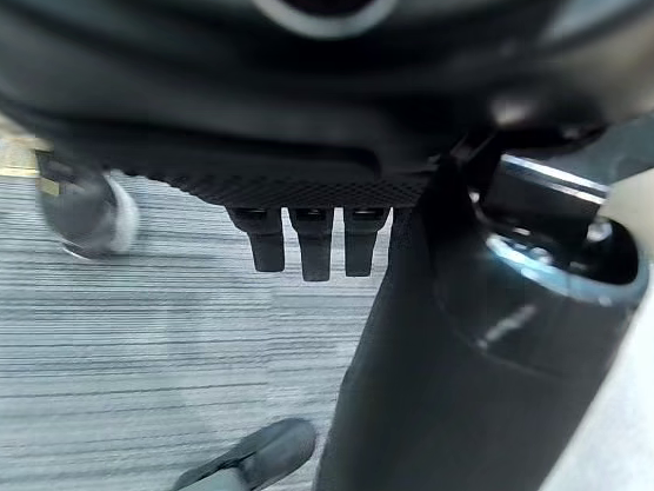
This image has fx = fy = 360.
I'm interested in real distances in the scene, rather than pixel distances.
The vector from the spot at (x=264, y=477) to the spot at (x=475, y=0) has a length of 56.0 cm.
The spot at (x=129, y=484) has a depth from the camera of 51.7 cm.
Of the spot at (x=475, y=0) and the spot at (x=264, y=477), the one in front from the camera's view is the spot at (x=475, y=0).
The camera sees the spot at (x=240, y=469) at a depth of 47.0 cm.
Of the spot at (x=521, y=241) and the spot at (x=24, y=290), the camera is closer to the spot at (x=521, y=241).
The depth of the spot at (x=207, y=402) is 55.1 cm.
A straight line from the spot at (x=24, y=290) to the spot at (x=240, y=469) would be 39.9 cm long.
